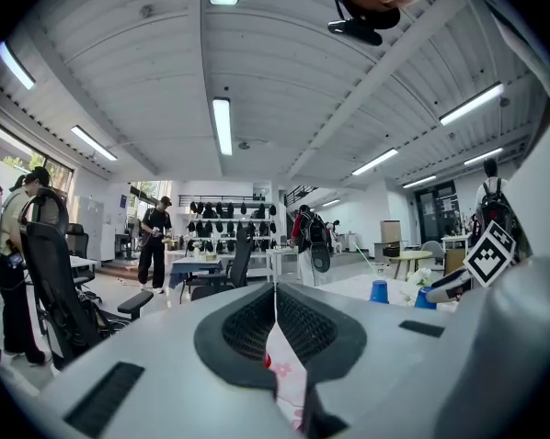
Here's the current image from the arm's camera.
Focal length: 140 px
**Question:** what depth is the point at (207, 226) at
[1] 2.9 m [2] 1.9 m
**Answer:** 1

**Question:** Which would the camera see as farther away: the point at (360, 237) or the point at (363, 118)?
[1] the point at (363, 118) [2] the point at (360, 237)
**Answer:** 2

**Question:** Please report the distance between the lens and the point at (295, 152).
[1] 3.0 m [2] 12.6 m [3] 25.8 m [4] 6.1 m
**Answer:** 1

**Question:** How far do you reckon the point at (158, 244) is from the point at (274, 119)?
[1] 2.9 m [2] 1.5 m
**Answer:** 1

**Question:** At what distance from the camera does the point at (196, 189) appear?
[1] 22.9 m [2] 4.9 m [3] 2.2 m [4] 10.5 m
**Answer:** 2

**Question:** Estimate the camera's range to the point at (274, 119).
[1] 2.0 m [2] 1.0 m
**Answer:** 1

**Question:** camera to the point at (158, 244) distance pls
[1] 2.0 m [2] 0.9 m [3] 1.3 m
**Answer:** 1

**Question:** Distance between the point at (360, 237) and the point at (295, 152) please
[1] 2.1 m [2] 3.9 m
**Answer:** 2

